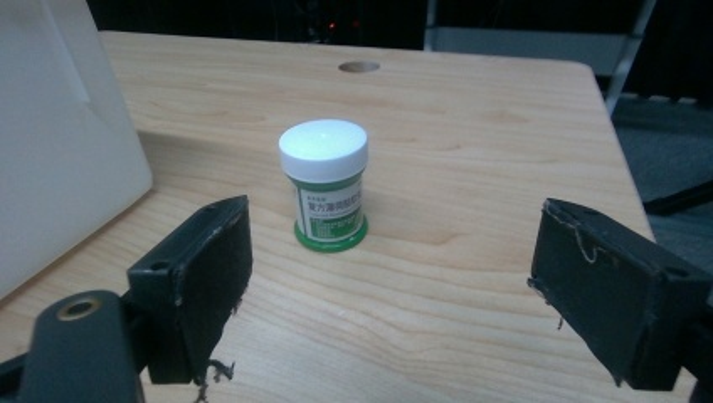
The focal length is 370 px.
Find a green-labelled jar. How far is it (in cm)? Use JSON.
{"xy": [323, 145], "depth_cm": 16.2}
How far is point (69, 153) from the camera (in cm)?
17.8
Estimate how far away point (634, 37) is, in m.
1.33
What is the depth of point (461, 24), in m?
1.66
